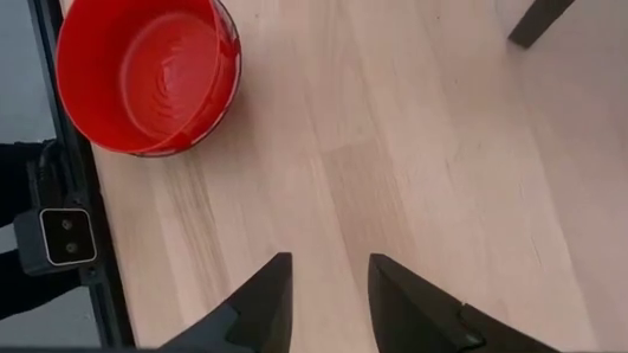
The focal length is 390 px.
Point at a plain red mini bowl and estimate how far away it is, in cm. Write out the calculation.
Pixel: (149, 51)
Edges: (57, 77), (238, 77)
Apparent size = 238 − 57 = 181 px
True size ≈ 12.2 cm
Distance from the camera = focal length × true size ÷ apparent size = 390 × 12.2 ÷ 181 = 26.3 cm
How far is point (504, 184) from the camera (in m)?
0.27
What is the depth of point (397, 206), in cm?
27.9
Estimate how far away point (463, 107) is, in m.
0.27
